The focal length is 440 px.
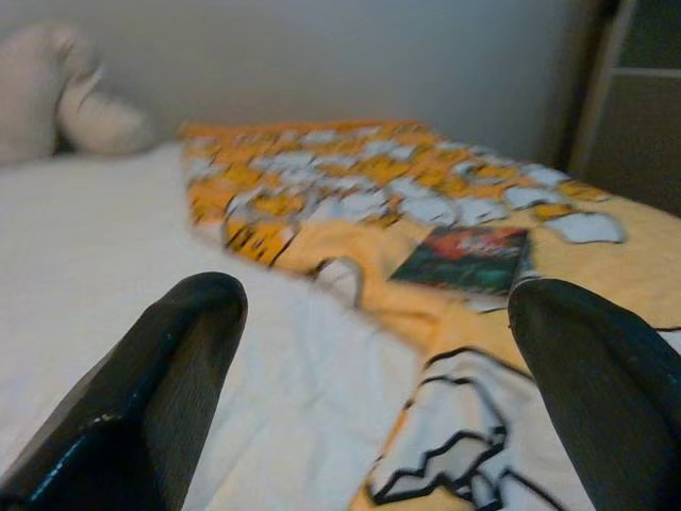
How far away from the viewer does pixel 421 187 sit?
34.09 inches

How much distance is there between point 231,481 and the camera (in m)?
0.320

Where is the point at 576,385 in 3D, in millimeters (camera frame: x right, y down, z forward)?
(43, 24, 79)

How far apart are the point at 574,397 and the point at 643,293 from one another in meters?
0.535

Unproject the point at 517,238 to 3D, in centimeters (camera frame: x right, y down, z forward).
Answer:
(23.9, -2.5, 59.3)

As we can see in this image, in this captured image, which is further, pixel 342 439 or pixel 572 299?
pixel 342 439

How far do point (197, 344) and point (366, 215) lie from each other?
26.20 inches

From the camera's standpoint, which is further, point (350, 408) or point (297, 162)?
point (297, 162)

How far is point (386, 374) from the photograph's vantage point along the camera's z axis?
0.410 meters

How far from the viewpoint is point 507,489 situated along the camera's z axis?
1.014 ft

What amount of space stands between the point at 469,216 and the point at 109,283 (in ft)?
1.820

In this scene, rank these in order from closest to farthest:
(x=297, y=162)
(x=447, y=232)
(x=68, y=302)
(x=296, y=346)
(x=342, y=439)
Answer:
(x=342, y=439)
(x=296, y=346)
(x=68, y=302)
(x=447, y=232)
(x=297, y=162)

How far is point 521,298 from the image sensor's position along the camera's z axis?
3.91 inches

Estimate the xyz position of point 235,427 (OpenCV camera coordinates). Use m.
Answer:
(-0.089, 0.140, 0.356)

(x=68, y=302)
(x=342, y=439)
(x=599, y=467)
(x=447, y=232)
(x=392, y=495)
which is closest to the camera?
(x=599, y=467)

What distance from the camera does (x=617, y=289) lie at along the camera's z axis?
0.521 meters

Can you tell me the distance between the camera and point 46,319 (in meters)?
0.482

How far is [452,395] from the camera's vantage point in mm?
355

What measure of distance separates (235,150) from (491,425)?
95.2 cm

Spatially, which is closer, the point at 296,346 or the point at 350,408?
the point at 350,408

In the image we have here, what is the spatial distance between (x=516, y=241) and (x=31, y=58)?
1094 millimetres

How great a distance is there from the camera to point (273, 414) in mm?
369

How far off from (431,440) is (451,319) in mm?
133
